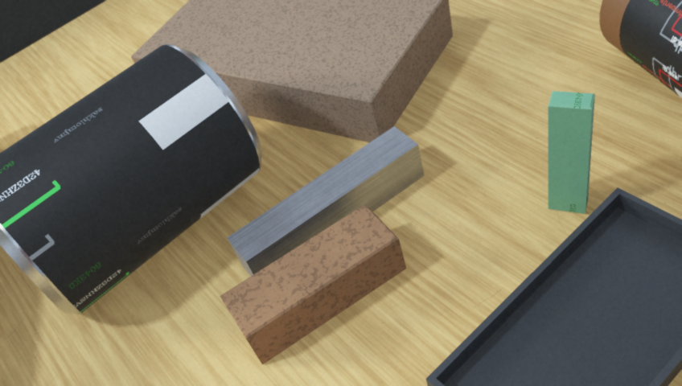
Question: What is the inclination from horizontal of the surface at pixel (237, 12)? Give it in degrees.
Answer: 0

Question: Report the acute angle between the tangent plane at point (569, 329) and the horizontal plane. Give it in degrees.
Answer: 0

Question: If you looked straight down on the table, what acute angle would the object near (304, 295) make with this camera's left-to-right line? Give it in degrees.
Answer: 32

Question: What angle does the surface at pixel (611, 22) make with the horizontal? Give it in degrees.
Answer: 89

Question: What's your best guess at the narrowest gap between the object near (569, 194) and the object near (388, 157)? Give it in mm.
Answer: 58

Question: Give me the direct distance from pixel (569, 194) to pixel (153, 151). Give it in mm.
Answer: 170

